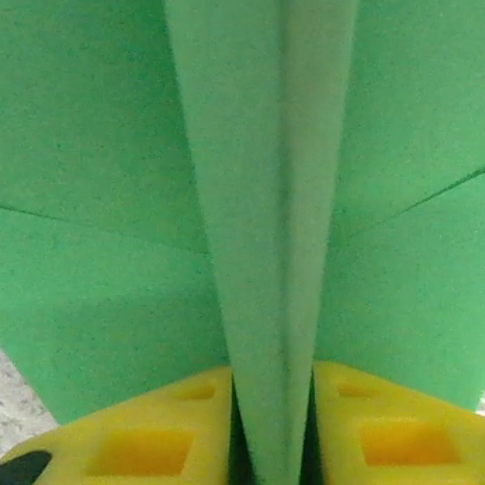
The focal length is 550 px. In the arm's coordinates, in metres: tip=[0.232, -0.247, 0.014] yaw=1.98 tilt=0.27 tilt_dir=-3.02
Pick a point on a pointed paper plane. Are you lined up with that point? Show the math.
Pointed paper plane: at (62, 100)
Spot straight below the gripper: (273, 392)
Gap right in the picture ≈ -0.031 m
Gap up in the picture ≈ 0.049 m
Picture right, in the arm's axes = (cos(yaw), sin(yaw)) = (cos(1.98), sin(1.98)) = (-0.398, 0.917)
Picture up, in the arm's axes = (-sin(yaw), cos(yaw)) = (-0.917, -0.398)
Move = gap right × picture right + gap up × picture up = -0.031 × (-0.398, 0.917) + 0.049 × (-0.917, -0.398) = (-0.033, -0.048) m
Target = tip + move = (0.232, -0.247) + (-0.033, -0.048) = (0.199, -0.295) m
Length of the move = √((-0.033)² + (-0.048)²) = 0.058 m
Lined up (within 0.02 m)? 0.058 ≥ 0.02, so no
